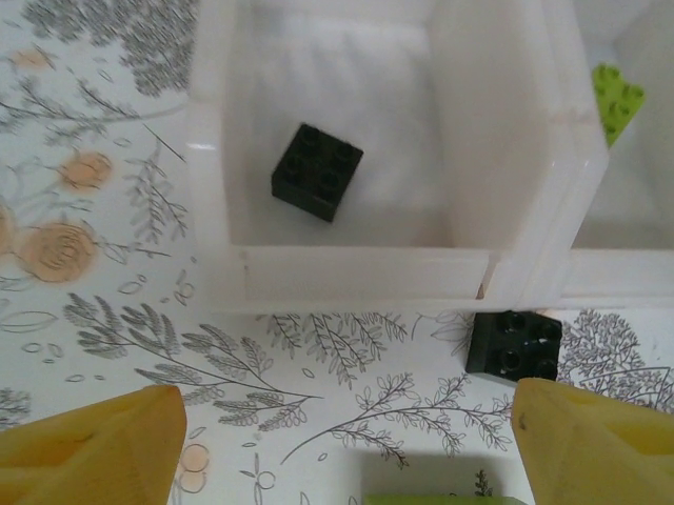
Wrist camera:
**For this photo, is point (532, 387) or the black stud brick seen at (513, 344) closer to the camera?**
That's point (532, 387).

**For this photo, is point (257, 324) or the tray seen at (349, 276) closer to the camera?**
That's the tray seen at (349, 276).

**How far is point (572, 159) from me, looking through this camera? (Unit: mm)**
The depth is 135 millimeters.

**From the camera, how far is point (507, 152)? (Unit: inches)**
It's roughly 5.8 inches from the lens.

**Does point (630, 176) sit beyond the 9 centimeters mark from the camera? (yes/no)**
yes

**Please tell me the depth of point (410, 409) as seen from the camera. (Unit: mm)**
Its depth is about 177 millimeters.

